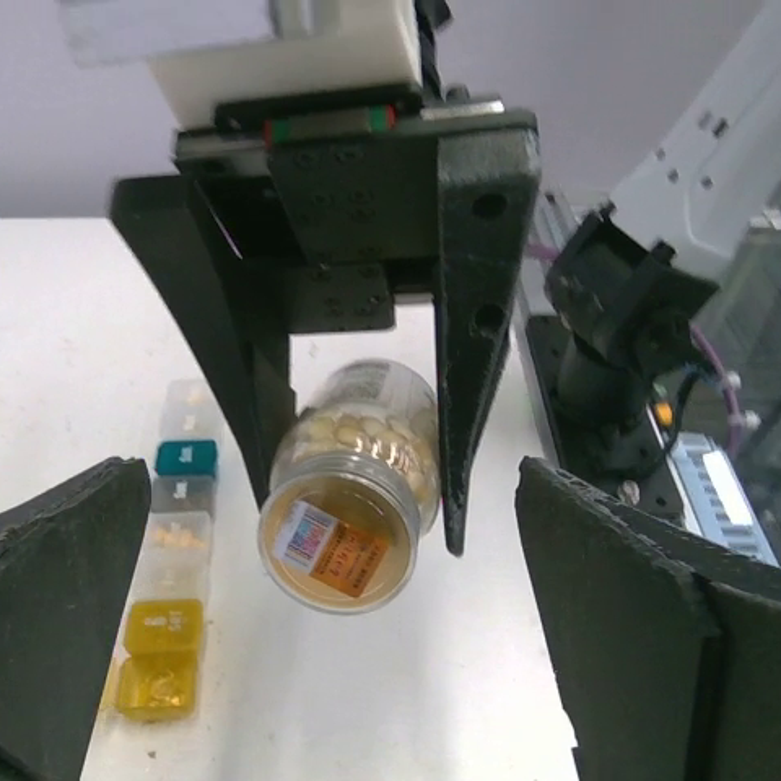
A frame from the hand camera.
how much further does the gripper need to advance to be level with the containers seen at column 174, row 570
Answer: approximately 7.5 centimeters
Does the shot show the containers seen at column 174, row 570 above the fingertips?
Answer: no
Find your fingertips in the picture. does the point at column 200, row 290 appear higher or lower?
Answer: higher
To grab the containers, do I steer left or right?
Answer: left
